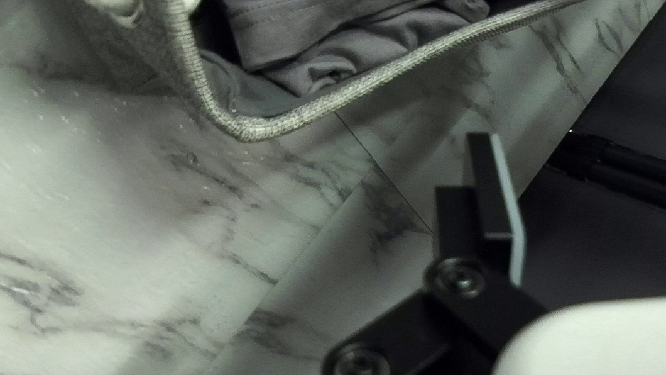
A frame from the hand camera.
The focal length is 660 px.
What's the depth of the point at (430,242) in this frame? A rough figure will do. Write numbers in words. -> five hundred twenty-three millimetres
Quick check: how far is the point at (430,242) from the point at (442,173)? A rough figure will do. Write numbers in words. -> fifty-seven millimetres
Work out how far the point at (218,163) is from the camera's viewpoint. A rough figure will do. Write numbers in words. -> three hundred ninety millimetres
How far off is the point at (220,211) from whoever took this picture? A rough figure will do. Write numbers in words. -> four hundred two millimetres
